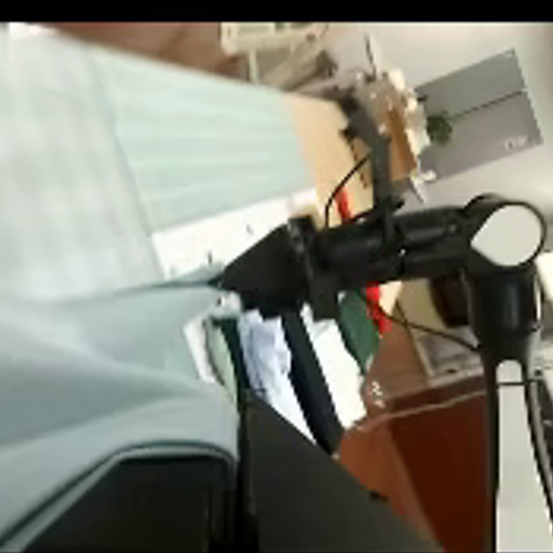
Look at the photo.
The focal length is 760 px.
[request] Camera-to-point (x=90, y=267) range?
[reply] 0.89 m.
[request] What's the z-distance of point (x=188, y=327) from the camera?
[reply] 1.08 m.
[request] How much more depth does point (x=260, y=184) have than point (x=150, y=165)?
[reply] 0.47 m.
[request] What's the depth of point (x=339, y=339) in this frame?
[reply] 1.75 m.
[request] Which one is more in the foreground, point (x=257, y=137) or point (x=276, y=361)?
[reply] Point (x=276, y=361).
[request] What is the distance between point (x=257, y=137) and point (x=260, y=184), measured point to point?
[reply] 0.15 m.
